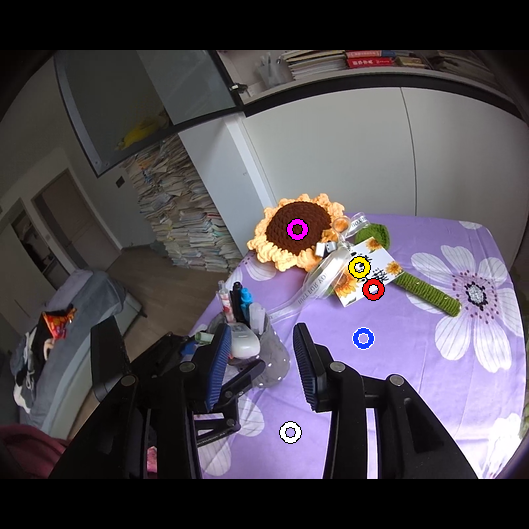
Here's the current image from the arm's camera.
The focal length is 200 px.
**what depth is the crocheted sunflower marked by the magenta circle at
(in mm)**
Approx. 355 millimetres.

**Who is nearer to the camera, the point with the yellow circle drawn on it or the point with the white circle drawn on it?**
The point with the white circle drawn on it.

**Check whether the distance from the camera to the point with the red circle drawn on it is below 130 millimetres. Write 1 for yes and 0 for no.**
0

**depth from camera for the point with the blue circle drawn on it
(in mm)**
Approx. 237 millimetres.

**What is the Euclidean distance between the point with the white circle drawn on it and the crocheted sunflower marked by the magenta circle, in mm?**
Approx. 319 millimetres.

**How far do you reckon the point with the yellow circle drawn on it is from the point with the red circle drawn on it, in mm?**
Approx. 44 millimetres.

